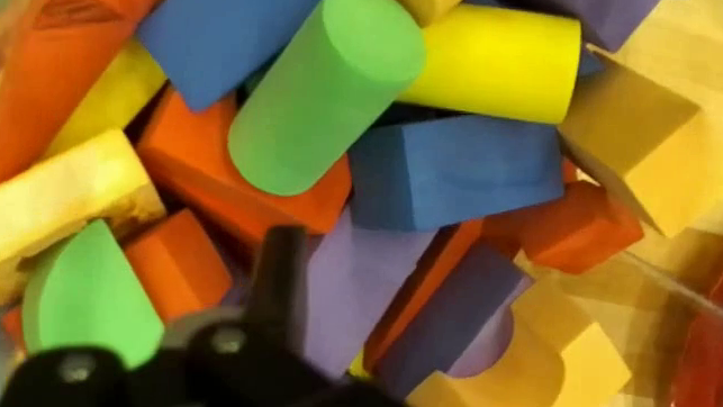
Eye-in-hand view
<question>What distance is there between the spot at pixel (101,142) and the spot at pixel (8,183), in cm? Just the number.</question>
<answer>3.2</answer>
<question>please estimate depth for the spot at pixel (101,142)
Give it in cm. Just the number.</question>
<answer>28.0</answer>
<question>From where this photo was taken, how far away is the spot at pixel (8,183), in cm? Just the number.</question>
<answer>27.2</answer>
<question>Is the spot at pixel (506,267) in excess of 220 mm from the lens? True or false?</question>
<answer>true</answer>
